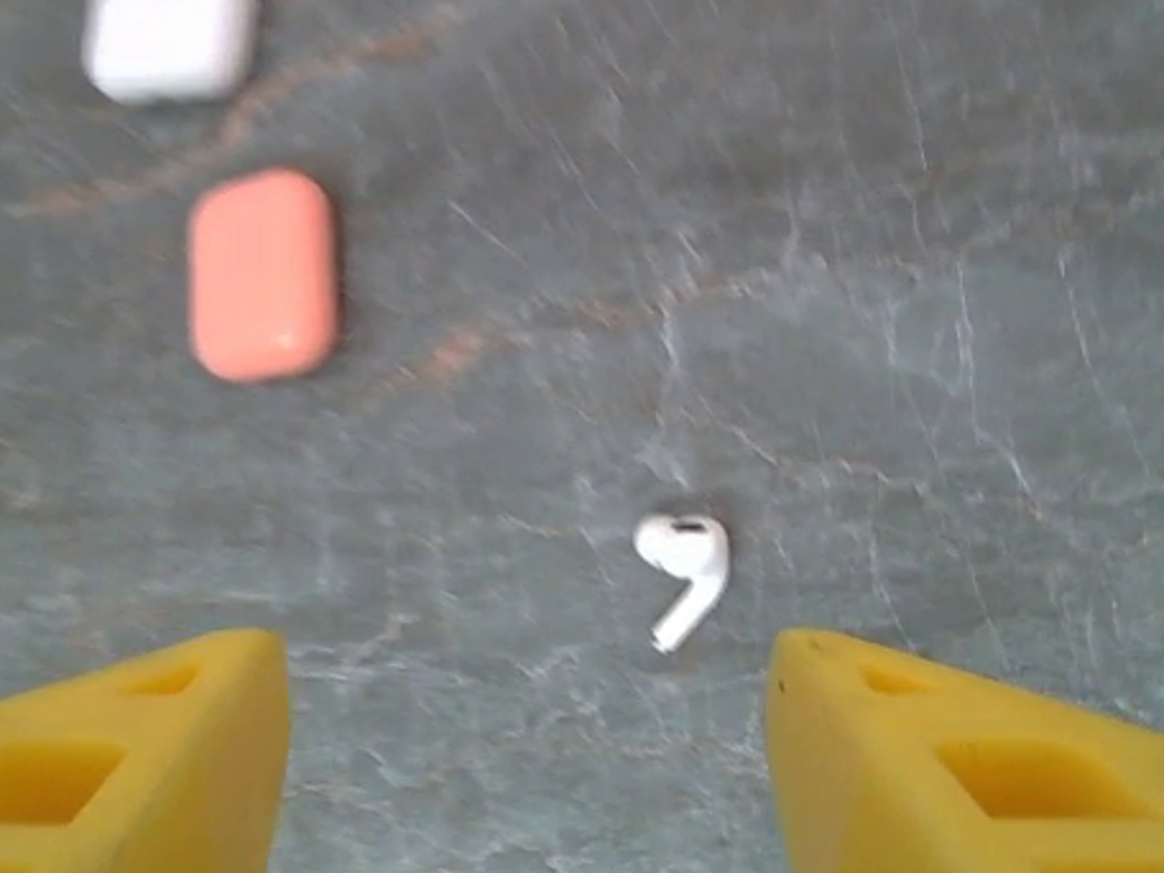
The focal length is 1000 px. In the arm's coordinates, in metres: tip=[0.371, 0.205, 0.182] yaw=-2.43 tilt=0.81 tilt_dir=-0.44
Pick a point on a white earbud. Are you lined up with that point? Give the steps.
White earbud: at (685, 547)
Spot straight below the gripper: (787, 615)
Offset right in the image ~ -0.020 m
Offset up in the image ~ 0.016 m
Image right, in the arm's axes = (cos(yaw), sin(yaw)) = (cos(-2.43), sin(-2.43)) = (-0.757, -0.653)
Image up, in the arm's axes = (-sin(yaw), cos(yaw)) = (0.653, -0.757)
Move = offset right * image right + offset up * image up = -0.020 * (-0.757, -0.653) + 0.016 * (0.653, -0.757) = (0.026, 0.001) m
New position = tip + move = (0.371, 0.205) + (0.026, 0.001) = (0.397, 0.206) m
Length of the move = sqrt(0.026**2 + 0.001**2) = 0.026 m
Lined up (within 0.02 m)? 0.026 >= 0.02, so no
